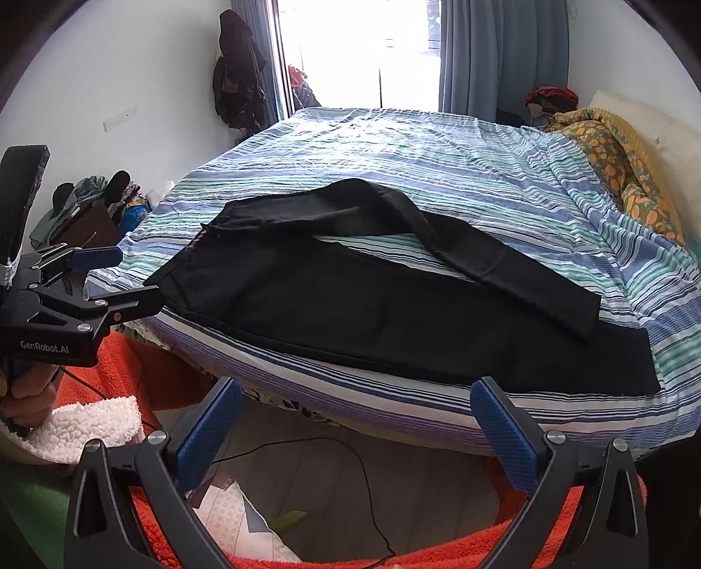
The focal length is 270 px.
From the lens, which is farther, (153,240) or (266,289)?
(153,240)

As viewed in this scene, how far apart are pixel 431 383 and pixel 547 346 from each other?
18.5cm

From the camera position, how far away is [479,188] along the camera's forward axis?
66.4cm

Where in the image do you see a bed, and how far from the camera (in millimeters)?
[438, 153], 857 millimeters

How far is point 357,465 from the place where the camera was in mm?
589

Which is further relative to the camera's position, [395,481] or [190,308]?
[395,481]

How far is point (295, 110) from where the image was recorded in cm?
262.3

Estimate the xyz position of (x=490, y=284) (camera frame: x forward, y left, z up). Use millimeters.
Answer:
(380, -209, 25)

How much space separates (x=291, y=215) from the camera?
543mm

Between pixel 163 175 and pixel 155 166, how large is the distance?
0.405ft

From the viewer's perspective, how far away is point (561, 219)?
0.545 m

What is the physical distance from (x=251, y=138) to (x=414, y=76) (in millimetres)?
1896

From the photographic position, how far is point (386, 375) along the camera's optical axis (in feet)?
1.002

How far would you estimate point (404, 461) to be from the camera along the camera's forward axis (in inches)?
23.38

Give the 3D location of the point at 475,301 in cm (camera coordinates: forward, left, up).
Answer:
(36.5, -17.5, -0.1)

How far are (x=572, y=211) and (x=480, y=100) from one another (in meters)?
1.774

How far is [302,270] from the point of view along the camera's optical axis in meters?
0.423

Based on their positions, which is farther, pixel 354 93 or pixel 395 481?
pixel 354 93

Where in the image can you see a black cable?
(363, 472)
